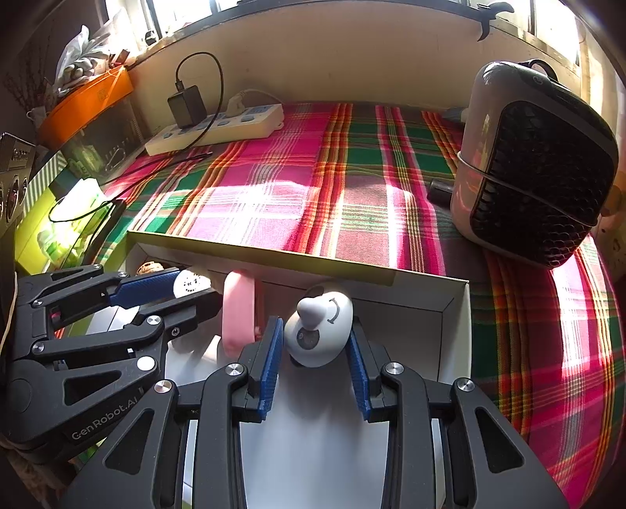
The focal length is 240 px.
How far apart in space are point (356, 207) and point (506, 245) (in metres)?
0.120

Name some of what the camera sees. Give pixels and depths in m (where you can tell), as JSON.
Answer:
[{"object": "black grille", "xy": [536, 168]}, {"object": "pink case", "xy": [238, 309], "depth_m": 0.118}, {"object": "white egg-shaped toy", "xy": [318, 331], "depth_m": 0.104}]

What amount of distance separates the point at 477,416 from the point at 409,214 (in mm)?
153

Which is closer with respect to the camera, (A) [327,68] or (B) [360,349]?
(B) [360,349]

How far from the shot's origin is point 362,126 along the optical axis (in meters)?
0.278

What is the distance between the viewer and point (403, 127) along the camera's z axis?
10.72 inches

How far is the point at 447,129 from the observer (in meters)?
0.265

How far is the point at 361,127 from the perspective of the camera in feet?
0.904

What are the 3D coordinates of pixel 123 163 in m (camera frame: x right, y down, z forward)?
(-0.397, -0.209, 0.362)

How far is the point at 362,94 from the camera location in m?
0.327

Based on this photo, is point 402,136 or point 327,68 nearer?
point 402,136

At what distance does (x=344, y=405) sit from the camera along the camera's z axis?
0.347ft

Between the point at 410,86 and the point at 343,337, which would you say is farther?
the point at 410,86

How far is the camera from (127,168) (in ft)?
1.125

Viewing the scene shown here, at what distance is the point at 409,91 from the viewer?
0.979 feet

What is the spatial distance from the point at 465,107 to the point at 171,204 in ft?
1.375

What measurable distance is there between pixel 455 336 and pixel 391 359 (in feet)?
0.118

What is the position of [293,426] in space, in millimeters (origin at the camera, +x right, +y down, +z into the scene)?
(-9, 83, 102)
